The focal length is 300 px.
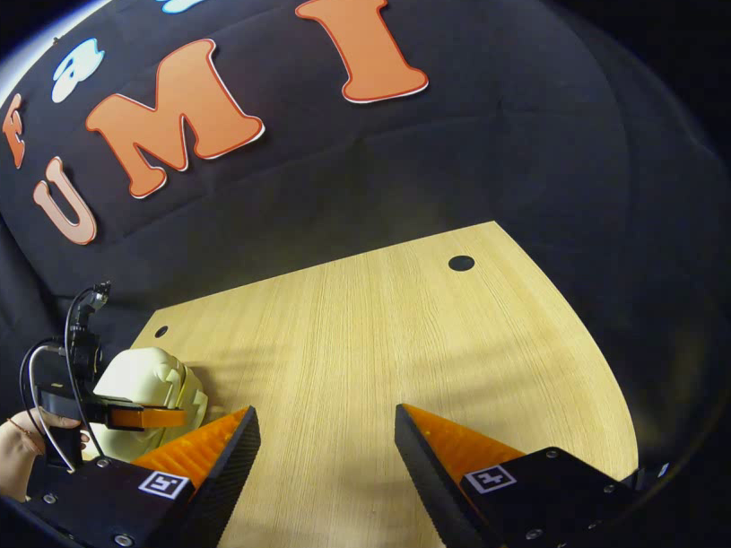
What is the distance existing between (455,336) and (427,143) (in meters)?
0.391

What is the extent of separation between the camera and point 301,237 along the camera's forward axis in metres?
0.637

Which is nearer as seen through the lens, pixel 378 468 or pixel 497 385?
pixel 378 468

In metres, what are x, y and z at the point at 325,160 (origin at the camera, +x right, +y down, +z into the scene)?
(-0.068, -0.244, 0.506)

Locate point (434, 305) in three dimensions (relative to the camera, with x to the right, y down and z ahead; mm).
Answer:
(120, 59, 485)

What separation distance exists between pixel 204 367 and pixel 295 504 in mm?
405

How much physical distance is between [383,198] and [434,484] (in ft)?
1.854

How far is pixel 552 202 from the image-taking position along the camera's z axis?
574mm

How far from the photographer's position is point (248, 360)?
509 millimetres

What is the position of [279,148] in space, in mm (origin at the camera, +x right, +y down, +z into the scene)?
(-150, -270, 477)

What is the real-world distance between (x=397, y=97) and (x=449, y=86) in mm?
105

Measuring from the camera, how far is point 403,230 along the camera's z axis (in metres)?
0.643

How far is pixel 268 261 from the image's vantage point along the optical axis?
682 mm

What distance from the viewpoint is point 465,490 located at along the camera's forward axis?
0.217 ft

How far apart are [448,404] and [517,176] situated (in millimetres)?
525

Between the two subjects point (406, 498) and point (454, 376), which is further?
point (454, 376)

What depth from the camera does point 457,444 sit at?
0.098 m

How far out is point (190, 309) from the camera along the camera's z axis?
0.759m

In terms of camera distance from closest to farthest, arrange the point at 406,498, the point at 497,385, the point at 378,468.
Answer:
the point at 406,498, the point at 378,468, the point at 497,385

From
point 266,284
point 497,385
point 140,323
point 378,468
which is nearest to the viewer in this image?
point 378,468

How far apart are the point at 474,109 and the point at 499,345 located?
46.6 centimetres

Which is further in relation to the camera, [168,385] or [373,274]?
[373,274]

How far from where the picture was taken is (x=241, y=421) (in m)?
0.117
